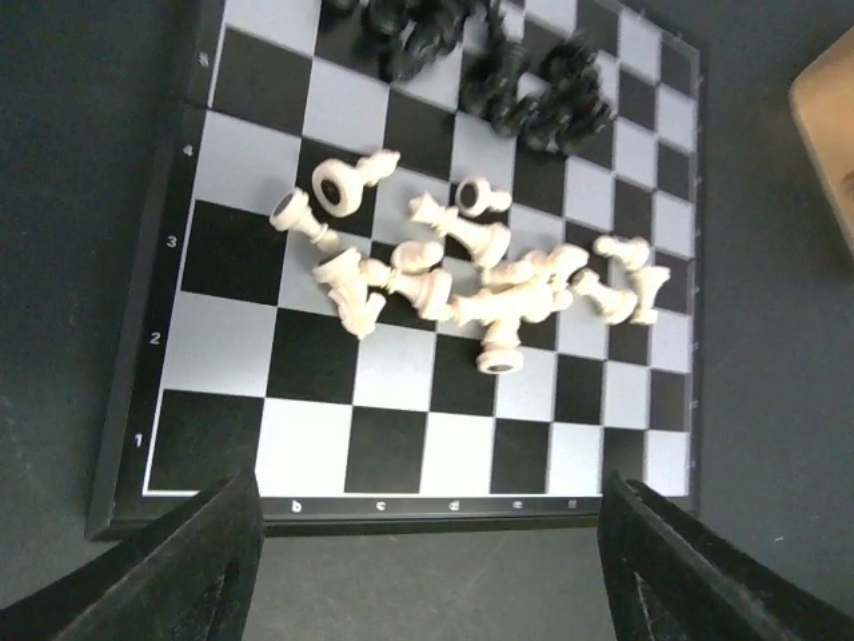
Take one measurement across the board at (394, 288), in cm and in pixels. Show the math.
True size ~ 17.4 cm
Endpoints: (394, 84), (394, 528)
Size in pixels = 528 - 84 = 444 px
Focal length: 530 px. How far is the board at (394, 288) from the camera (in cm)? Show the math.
Distance = focal length * true size / size in pixels = 530 * 17.4 / 444 = 20.8 cm
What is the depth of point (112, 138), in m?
0.18
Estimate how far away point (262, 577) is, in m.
0.19
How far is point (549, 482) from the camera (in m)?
0.23
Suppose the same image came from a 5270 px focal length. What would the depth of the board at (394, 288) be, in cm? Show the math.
Distance = focal length * true size / size in pixels = 5270 * 17.4 / 444 = 206.5 cm
